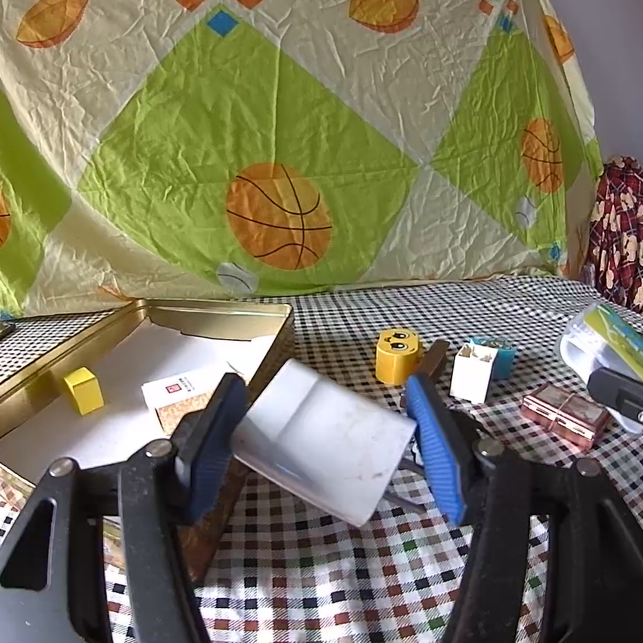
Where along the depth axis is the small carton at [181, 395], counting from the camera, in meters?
It's roughly 0.225 meters from the lens.
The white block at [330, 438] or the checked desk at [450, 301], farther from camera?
That would be the checked desk.
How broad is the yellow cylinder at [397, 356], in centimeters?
4.0 centimeters
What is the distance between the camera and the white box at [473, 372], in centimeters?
Somewhere near 25.5 centimeters.
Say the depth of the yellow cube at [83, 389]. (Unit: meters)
The yellow cube at [83, 389] sits about 0.221 meters away.
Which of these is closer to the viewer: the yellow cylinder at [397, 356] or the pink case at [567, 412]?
Closer: the pink case
